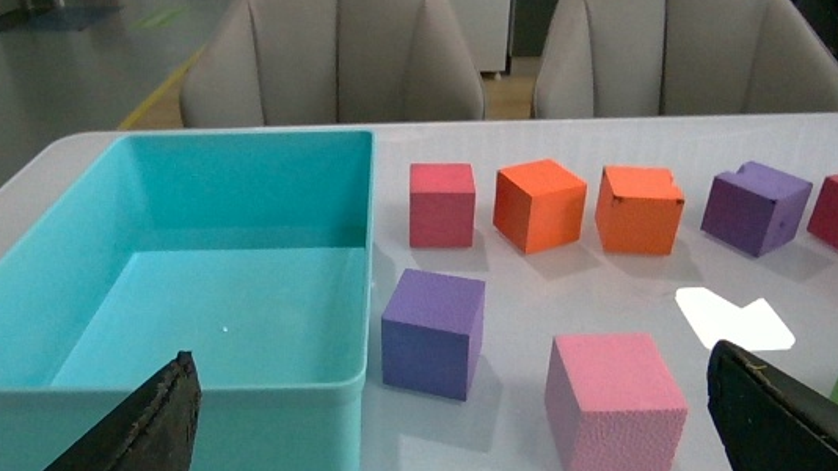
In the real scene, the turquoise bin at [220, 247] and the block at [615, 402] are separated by 388 mm, point to point.
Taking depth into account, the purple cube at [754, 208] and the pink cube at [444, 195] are 271 mm apart.
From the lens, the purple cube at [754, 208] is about 545 mm away.
